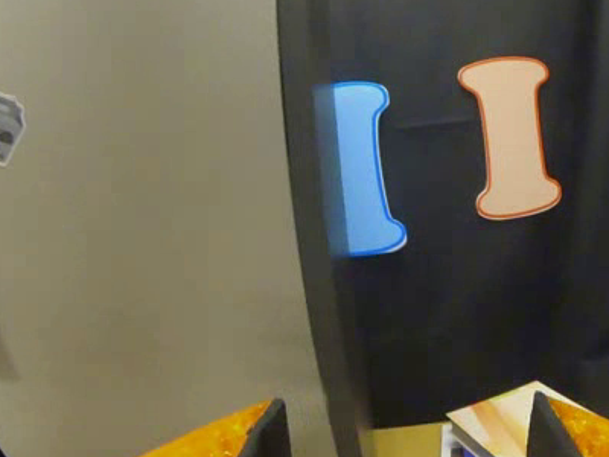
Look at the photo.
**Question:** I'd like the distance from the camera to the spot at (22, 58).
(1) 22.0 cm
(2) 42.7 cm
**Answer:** (1) 22.0 cm

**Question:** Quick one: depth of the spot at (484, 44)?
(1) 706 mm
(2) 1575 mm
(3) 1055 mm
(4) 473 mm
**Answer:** (1) 706 mm

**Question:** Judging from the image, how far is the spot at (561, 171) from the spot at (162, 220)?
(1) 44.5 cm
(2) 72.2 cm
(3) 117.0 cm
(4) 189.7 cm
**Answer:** (2) 72.2 cm

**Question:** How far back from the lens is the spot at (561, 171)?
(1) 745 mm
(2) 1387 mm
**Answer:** (1) 745 mm

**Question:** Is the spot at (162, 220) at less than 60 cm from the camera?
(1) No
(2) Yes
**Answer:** (2) Yes

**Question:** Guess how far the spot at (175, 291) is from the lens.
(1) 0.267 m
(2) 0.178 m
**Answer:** (1) 0.267 m

